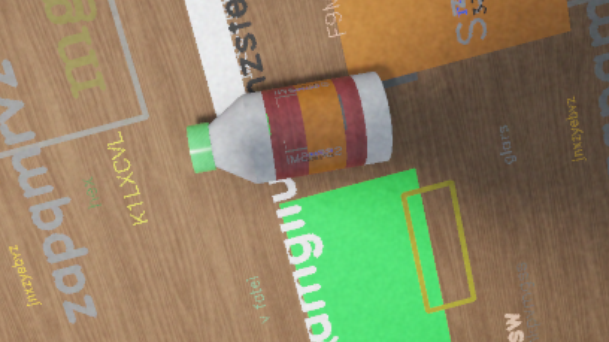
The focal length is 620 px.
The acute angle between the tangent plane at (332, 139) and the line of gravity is 81 deg.
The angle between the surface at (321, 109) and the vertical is 61 deg.
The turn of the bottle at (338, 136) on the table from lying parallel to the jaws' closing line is 9 deg.
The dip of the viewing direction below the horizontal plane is 77 deg.
